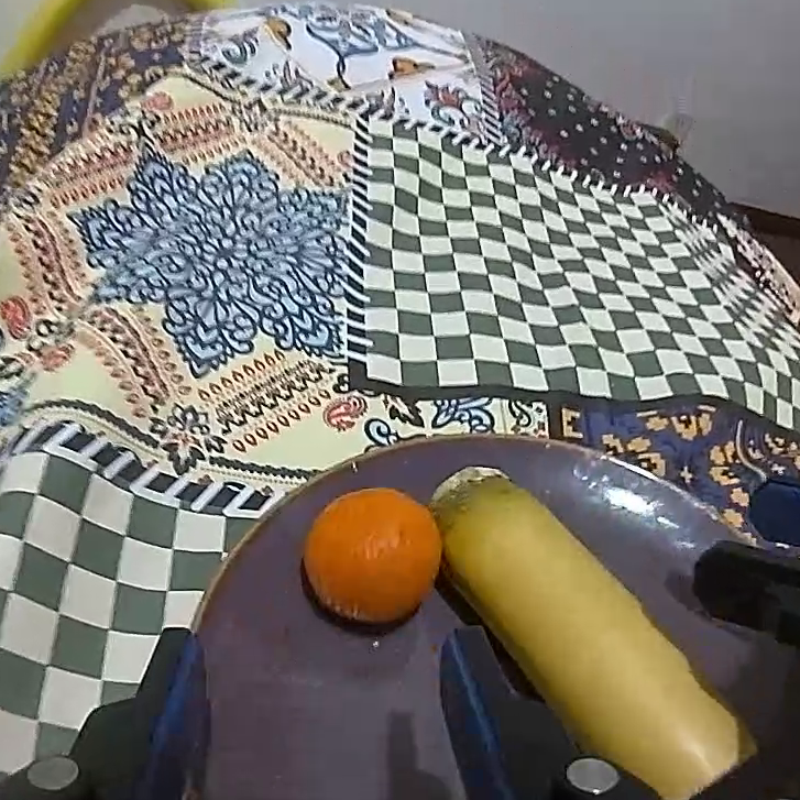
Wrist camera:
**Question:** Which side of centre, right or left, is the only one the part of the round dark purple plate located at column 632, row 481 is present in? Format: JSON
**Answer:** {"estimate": "right"}

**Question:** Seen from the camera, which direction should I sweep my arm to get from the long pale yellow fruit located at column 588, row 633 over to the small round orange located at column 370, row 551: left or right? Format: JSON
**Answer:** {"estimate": "left"}

